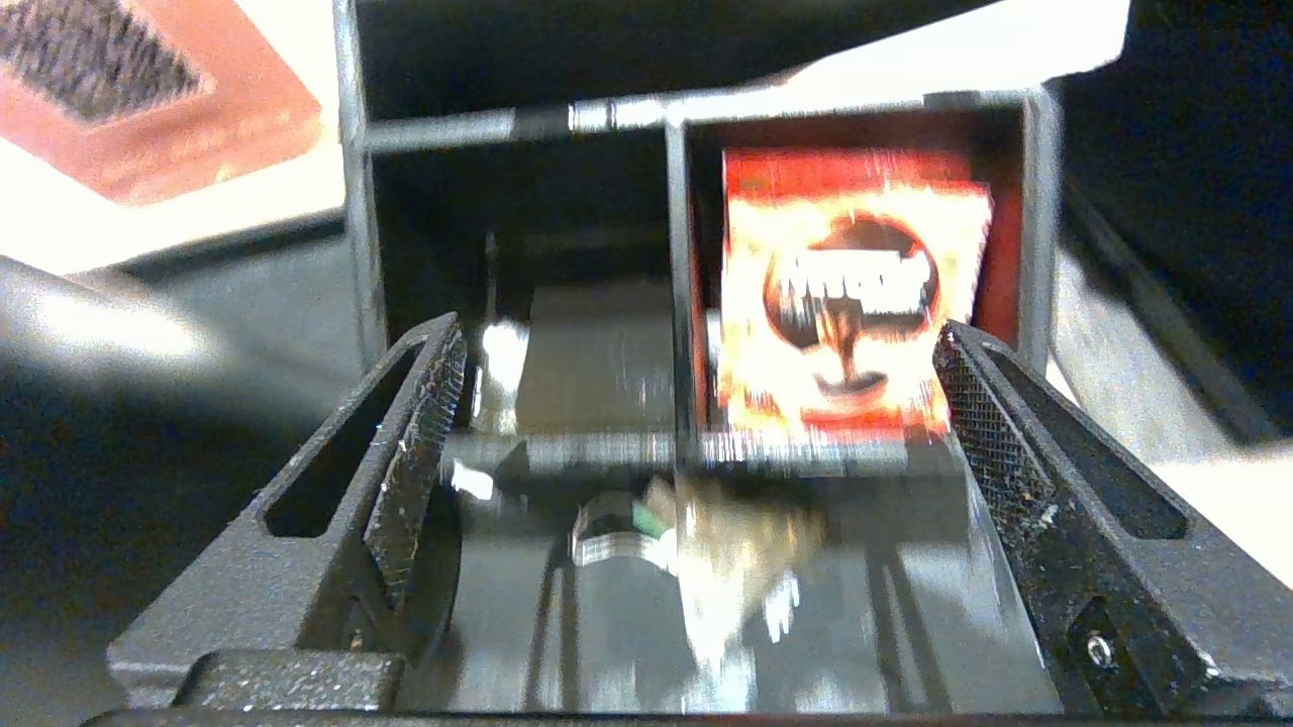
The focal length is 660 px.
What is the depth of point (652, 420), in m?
0.216
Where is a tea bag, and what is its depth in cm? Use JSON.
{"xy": [741, 549], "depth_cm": 20.0}
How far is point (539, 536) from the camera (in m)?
0.214
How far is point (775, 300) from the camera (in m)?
0.180
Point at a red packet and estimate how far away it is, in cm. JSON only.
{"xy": [853, 294], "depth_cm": 17.4}
